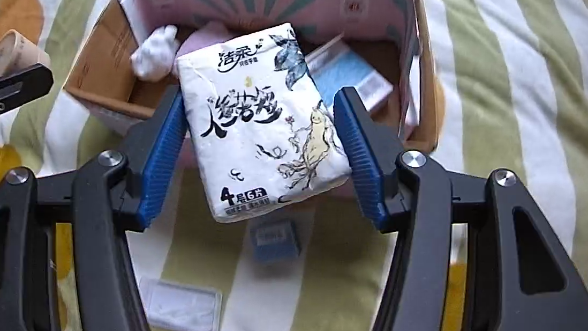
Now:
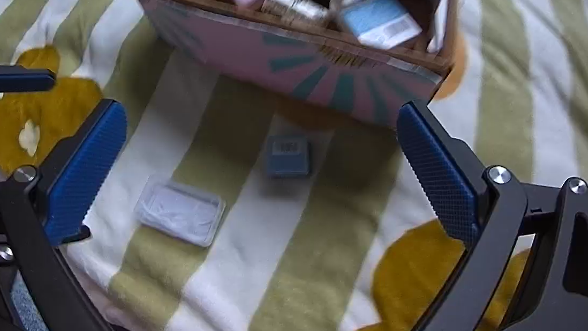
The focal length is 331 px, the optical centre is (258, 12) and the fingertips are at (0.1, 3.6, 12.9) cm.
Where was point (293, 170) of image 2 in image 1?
[282, 257]
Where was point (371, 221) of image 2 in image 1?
[371, 286]
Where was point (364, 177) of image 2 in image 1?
[355, 247]
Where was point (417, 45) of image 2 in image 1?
[390, 106]
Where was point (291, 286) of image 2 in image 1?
out of view
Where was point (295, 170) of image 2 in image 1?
[284, 256]
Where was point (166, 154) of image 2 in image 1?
[150, 253]
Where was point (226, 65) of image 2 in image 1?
[188, 158]
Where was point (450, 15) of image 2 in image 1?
[424, 74]
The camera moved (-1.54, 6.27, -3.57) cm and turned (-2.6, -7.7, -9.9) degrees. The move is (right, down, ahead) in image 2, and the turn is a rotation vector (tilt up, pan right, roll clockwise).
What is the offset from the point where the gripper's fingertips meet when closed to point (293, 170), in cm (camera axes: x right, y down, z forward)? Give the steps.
Same point in image 1: (282, 257)
Lens distortion: too large to triangulate
Depth by eye ≈ 26.9 cm
Right of the camera ≈ 3.1 cm
Down from the camera ≈ 14.0 cm
Offset = (right, down, depth) - fingertips = (3.1, 14.0, 26.9) - (0.1, 3.6, 12.9) = (3.0, 10.4, 14.0) cm
Between the fingers? no
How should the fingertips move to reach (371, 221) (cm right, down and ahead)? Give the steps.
Same point in image 1: (371, 286)
Lens distortion: too large to triangulate
Depth by eye ≈ 23.9 cm
Right of the camera ≈ 10.1 cm
Down from the camera ≈ 18.6 cm
Offset = (right, down, depth) - fingertips = (10.1, 18.6, 23.9) - (0.1, 3.6, 12.9) = (10.0, 15.0, 11.0) cm
Between the fingers? no
